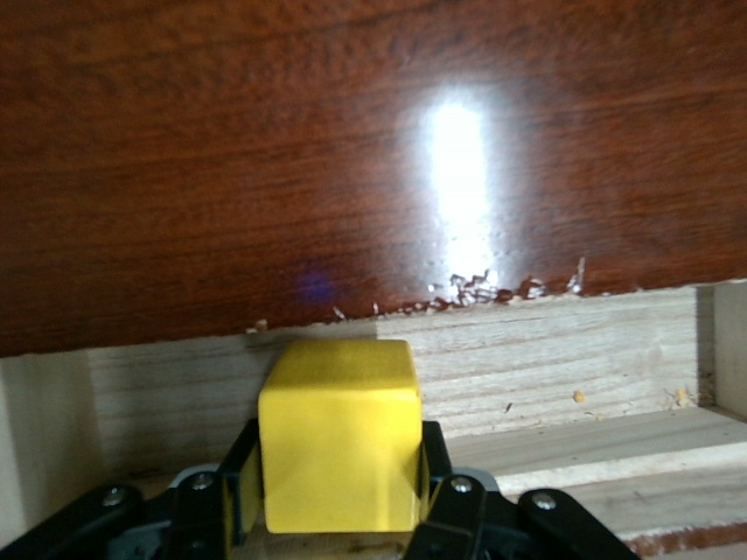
To pick up the block, how wide is it across?
(A) 0.07 m
(B) 0.11 m
(C) 0.05 m
C
Estimate the camera's range to the block.
(A) 0.05 m
(B) 0.07 m
(C) 0.10 m
(D) 0.14 m
D
